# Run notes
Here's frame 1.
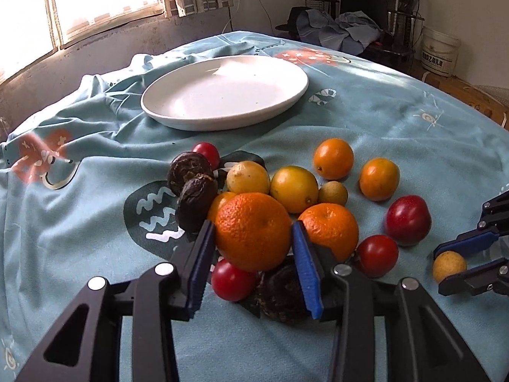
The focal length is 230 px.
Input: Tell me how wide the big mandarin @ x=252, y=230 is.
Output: 1.5 in
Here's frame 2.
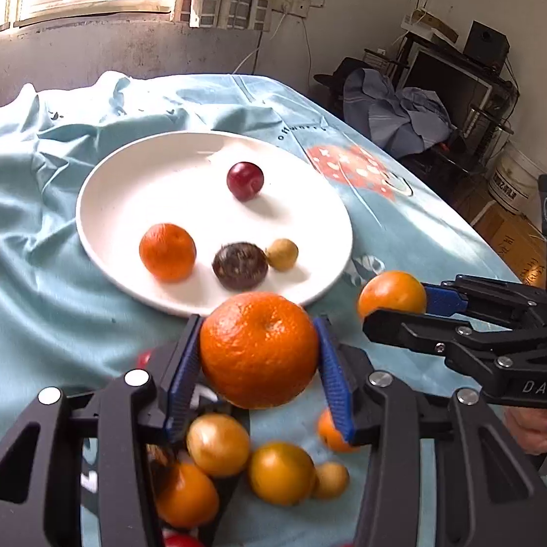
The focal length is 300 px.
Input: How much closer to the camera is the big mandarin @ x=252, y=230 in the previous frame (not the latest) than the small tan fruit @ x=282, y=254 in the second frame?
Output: 5.4 in
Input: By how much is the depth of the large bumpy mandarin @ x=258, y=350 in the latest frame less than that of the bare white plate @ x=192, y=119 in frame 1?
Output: 6.0 in
